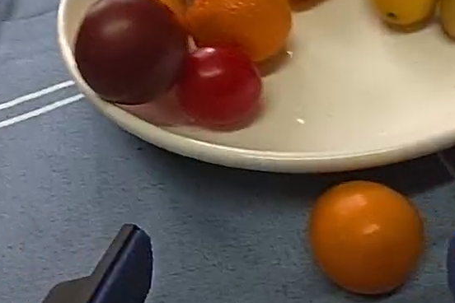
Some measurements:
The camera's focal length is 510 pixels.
- distant one of the orange near (368, 234), the white plate near (358, 93): white plate
- breadth of the orange near (368, 234) (centimetres): 3.5
- the white plate near (358, 93) → the orange near (368, 234) length (centimetres): 7.9
